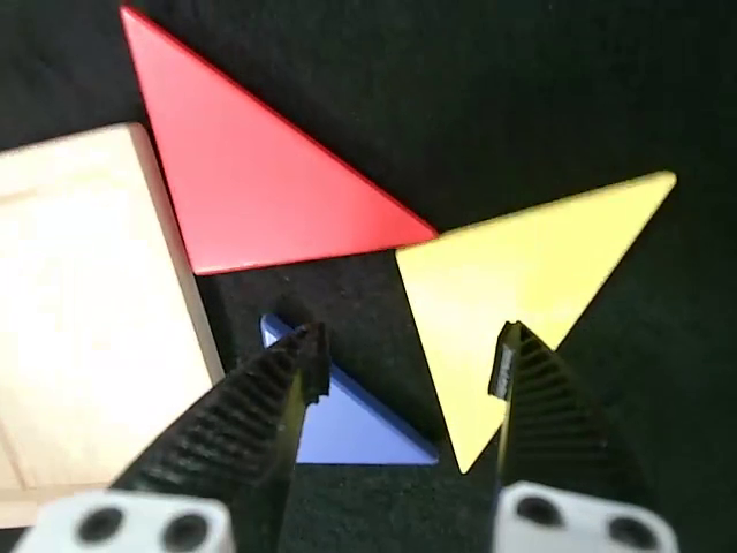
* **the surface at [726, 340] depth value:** 14.3 centimeters.
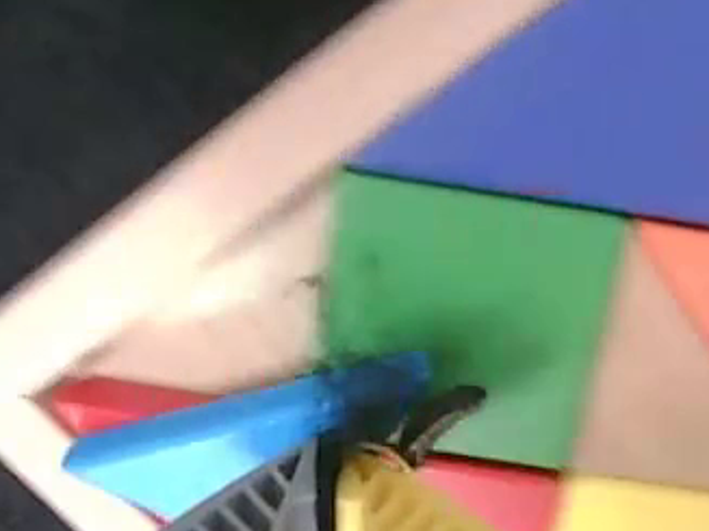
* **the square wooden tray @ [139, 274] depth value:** 12.1 centimeters.
